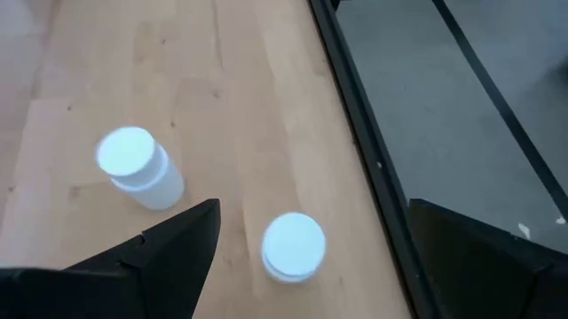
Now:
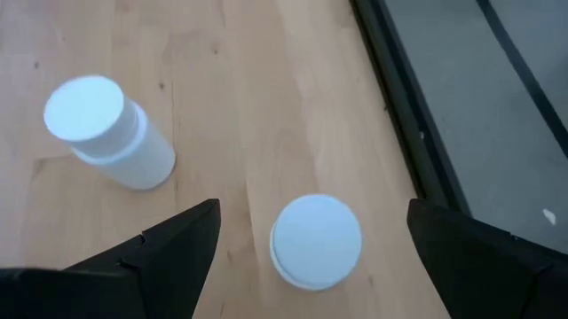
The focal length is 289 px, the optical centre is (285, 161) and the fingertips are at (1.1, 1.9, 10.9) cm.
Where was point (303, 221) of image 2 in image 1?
[284, 231]
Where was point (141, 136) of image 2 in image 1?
[164, 170]
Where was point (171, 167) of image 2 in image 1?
[182, 191]
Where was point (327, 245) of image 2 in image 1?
[302, 250]
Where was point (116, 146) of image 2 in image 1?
[147, 178]
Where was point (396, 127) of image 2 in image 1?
[361, 158]
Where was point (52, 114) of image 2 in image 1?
[104, 157]
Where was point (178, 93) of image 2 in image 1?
[186, 130]
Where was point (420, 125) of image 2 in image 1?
[377, 156]
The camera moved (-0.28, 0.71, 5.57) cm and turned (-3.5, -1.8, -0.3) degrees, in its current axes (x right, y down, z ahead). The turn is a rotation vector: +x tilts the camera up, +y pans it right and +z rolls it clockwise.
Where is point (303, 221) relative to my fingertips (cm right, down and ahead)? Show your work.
Same point in image 1: (284, 231)
Lens distortion: small
Without the rotation = (284, 231) rotated by (3.5, 1.8, 0.3) degrees = (293, 213)
Parallax in x = 293 − 303 = -10 px
Pixels from centre = 293 − 285 = 8 px
Depth = (focal length × move right − pixels from centre × move ahead) ÷ parallax = (289 × (-0.28) − 8 × 5.57) ÷ (-10) = (-80.92 − 44.56) ÷ (-10) = -125.48 ÷ (-10) = 12.5 cm
Right of the camera = (x − centre x) × depth ÷ focal length = (303 − 285) × 12.5 ÷ 289 = 0.8 cm
Down from the camera = (y − centre y) × depth ÷ focal length = (221 − 161) × 12.5 ÷ 289 = 2.6 cm
Offset = (right, down, depth) − fingertips = (0.8, 2.6, 12.5) − (1.1, 1.9, 10.9) = (-0.3, 0.7, 1.6) cm
If I closed now, would that point be between the fingertips? maybe
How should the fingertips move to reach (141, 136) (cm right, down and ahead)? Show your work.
Same point in image 1: (164, 170)
Lens distortion: small
Without the rotation = (164, 170) rotated by (3.5, 1.8, 0.3) degrees = (175, 152)
Parallax in x = 175 − 141 = 34 px
Pixels from centre = 175 − 285 = -110 px
Depth = (focal length × move right − pixels from centre × move ahead) ÷ parallax = (289 × (-0.28) − (-110) × 5.57) ÷ 34 = (-80.92 − (-612.7)) ÷ 34 = 531.78 ÷ 34 = 15.6 cm
Right of the camera = (x − centre x) × depth ÷ focal length = (141 − 285) × 15.6 ÷ 289 = -7.8 cm
Down from the camera = (y − centre y) × depth ÷ focal length = (136 − 161) × 15.6 ÷ 289 = -1.3 cm
Offset = (right, down, depth) − fingertips = (-7.8, -1.3, 15.6) − (1.1, 1.9, 10.9) = (-8.9, -3.2, 4.7) cm
If I closed now, would that point be between the fingertips? no
